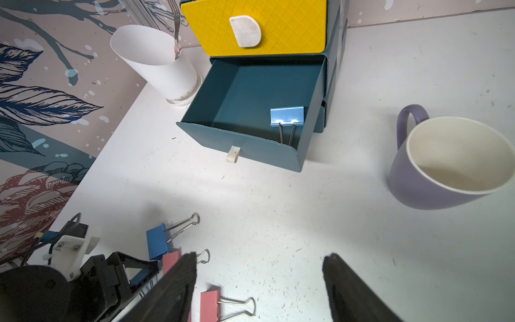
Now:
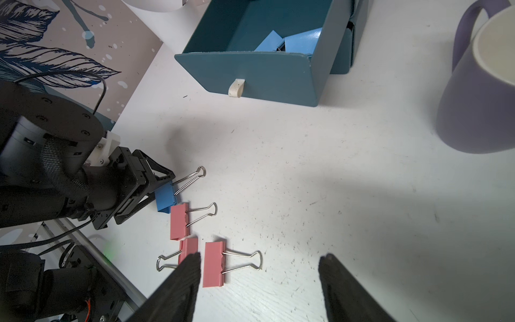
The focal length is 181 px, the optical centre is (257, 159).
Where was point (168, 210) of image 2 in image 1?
[160, 258]
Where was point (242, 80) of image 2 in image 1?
[238, 148]
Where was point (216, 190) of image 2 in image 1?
[208, 237]
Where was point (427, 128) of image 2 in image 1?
[384, 185]
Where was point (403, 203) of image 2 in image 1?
[370, 249]
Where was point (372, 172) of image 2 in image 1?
[345, 222]
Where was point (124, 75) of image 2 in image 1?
[106, 109]
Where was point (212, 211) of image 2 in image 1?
[205, 258]
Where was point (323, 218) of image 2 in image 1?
[308, 263]
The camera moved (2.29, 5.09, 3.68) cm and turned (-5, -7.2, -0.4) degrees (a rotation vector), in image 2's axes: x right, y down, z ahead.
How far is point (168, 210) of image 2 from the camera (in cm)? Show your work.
Match in image 1: (160, 258)
Lens distortion: small, but non-square pixels can throw off triangulation
Estimated depth ≈ 32.0 cm
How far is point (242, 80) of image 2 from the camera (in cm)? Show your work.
Match in image 1: (238, 148)
Lens distortion: small, but non-square pixels can throw off triangulation
Estimated depth ≈ 21.4 cm
